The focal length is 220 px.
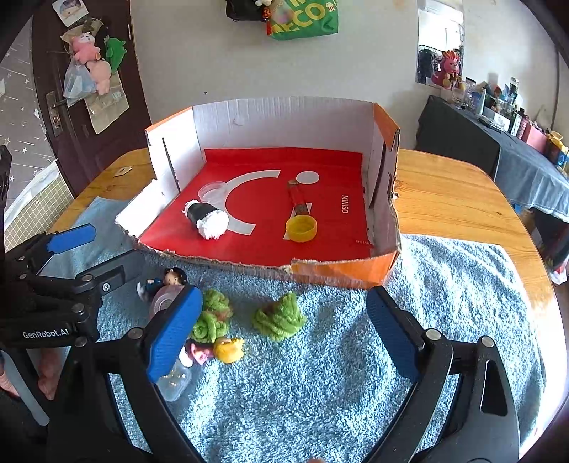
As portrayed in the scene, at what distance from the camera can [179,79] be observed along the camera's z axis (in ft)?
3.526

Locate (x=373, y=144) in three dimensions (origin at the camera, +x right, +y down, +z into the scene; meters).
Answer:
(0.122, -0.110, 0.262)

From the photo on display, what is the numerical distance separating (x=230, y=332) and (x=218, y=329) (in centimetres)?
1.9

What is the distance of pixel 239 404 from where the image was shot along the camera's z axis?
0.380ft

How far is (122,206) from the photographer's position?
0.299 meters

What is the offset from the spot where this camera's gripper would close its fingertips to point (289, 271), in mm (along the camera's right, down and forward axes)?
(3, -8, 7)

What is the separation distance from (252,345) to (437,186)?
35.0 centimetres

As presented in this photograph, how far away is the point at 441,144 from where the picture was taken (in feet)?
2.578

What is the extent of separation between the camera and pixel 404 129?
105.4 centimetres

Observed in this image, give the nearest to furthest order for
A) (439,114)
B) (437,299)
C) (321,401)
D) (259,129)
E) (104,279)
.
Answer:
(104,279)
(321,401)
(437,299)
(259,129)
(439,114)

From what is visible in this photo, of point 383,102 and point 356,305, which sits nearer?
point 356,305

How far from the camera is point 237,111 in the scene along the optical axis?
29.4cm

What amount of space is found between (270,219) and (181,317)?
17.1 centimetres

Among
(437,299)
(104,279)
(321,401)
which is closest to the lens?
(104,279)

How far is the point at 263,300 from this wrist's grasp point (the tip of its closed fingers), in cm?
5.5

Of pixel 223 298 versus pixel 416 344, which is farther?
pixel 223 298

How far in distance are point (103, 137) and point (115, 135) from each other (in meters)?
0.110

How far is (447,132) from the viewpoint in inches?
27.89

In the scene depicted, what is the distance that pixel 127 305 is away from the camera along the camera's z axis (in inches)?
6.86

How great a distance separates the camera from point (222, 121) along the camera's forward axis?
307 millimetres

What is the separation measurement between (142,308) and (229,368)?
10.7 centimetres

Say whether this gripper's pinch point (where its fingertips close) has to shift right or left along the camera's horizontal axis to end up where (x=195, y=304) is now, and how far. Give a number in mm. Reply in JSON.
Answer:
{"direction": "left", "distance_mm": 44}

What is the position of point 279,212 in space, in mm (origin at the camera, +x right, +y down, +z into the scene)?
(-3, -17, 254)

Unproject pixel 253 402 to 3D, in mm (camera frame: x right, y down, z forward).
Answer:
(-20, 123, 117)

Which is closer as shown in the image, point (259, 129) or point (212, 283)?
point (212, 283)

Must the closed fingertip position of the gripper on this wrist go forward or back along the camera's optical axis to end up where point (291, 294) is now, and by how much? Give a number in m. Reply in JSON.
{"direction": "forward", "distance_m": 0.028}

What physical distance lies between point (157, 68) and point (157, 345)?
166.8cm
